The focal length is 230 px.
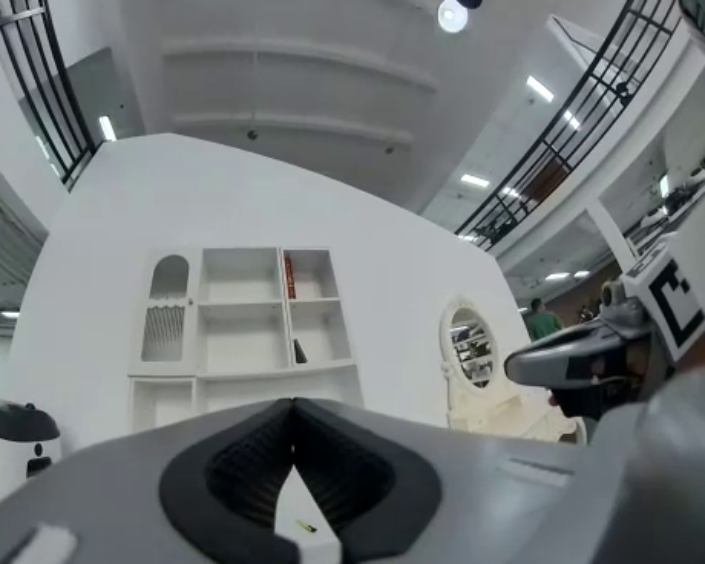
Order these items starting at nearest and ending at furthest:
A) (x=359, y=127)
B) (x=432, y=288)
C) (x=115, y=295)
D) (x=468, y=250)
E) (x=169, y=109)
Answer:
(x=115, y=295)
(x=432, y=288)
(x=468, y=250)
(x=169, y=109)
(x=359, y=127)

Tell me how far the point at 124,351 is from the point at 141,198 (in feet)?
3.910

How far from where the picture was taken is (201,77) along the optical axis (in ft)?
8.487

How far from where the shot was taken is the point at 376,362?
131.5 cm

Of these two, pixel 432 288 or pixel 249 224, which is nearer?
pixel 249 224

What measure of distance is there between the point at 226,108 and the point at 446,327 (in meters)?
4.797

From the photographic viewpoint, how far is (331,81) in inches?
134.69

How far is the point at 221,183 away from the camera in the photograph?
1547 mm

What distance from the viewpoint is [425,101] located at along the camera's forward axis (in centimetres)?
404.4

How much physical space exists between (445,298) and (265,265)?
134.0cm

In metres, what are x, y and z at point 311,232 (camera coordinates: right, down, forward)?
(-0.280, -0.357, 1.607)

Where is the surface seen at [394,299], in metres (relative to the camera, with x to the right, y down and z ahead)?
(0.285, 0.117, 1.588)

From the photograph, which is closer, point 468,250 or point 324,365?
point 324,365

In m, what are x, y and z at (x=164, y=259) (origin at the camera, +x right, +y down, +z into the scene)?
(-0.891, -0.115, 0.871)

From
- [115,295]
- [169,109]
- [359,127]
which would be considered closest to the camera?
[115,295]

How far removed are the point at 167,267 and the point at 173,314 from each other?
0.259m

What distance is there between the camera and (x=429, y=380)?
1399 mm

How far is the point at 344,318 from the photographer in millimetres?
1108

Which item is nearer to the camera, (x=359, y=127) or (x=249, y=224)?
(x=249, y=224)

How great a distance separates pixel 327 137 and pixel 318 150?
1.164 ft

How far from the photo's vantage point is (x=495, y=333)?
182.3 centimetres

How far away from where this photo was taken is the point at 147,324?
28.18 inches

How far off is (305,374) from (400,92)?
16.618ft
